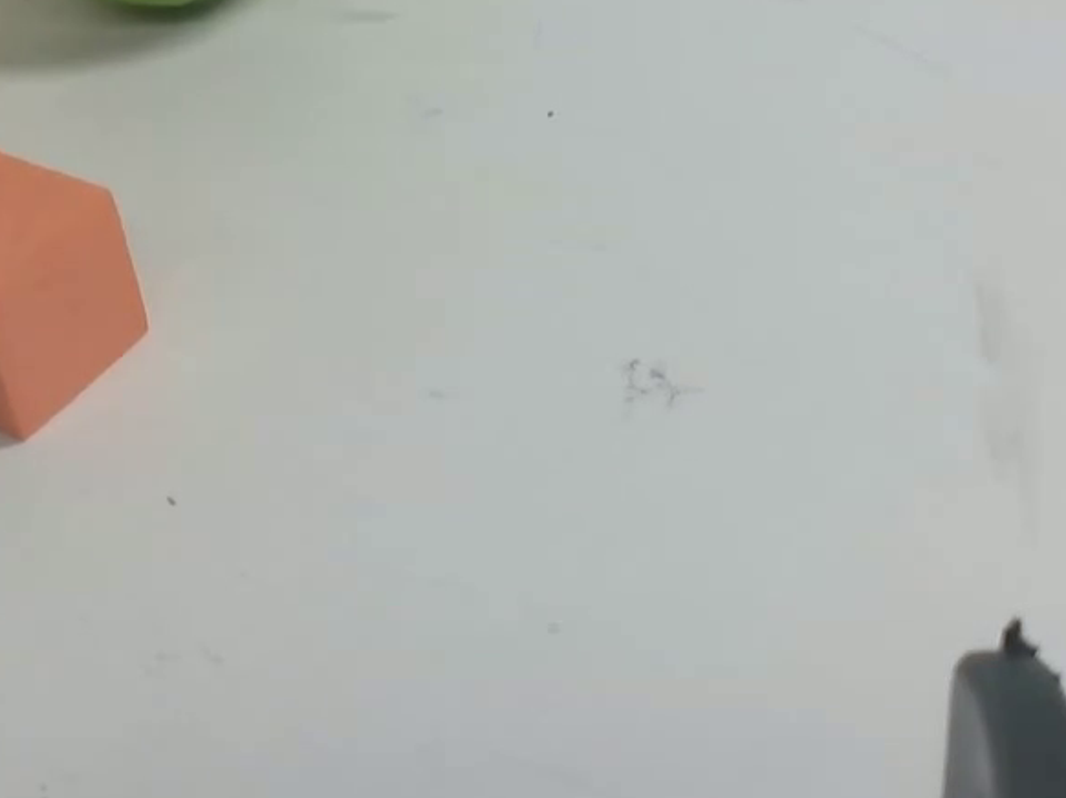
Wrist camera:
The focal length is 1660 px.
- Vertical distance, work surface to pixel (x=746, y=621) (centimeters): 0.0
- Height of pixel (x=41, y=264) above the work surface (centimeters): 3.2
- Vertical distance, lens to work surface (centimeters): 21.8
